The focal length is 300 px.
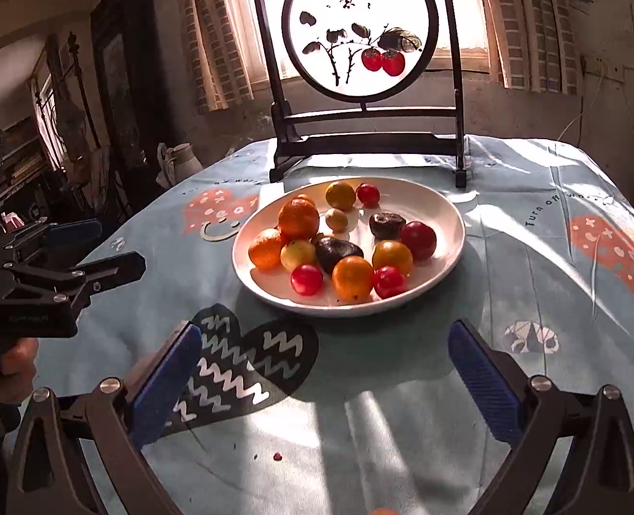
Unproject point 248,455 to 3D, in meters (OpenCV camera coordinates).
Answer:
(-0.050, 0.142, 0.172)

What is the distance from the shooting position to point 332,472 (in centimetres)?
15.3

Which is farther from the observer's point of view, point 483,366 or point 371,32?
point 371,32

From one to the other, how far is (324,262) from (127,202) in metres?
2.110

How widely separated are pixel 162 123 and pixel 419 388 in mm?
1805

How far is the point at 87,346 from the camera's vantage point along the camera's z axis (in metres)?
0.275

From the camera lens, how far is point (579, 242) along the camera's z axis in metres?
0.235

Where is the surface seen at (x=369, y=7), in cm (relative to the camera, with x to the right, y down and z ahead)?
(8.2, -40.0, 34.0)

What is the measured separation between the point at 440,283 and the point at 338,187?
0.193 m

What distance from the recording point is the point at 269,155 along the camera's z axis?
0.690m

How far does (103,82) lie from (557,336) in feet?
7.480

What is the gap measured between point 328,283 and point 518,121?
1.026 metres

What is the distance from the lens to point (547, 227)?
271 millimetres

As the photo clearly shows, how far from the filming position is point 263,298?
24.8 cm

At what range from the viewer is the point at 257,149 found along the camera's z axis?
757 mm

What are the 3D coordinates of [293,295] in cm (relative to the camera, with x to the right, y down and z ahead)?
(-2.3, 3.7, 28.2)

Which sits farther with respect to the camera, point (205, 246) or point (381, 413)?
point (205, 246)

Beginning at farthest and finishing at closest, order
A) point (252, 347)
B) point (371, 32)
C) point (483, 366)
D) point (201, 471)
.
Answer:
1. point (371, 32)
2. point (252, 347)
3. point (201, 471)
4. point (483, 366)

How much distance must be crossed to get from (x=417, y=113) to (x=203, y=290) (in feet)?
1.409

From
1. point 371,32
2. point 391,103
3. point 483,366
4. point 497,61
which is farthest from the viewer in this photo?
point 391,103

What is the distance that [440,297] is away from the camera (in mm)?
250

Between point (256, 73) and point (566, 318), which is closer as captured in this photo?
point (566, 318)

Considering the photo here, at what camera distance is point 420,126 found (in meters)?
0.975
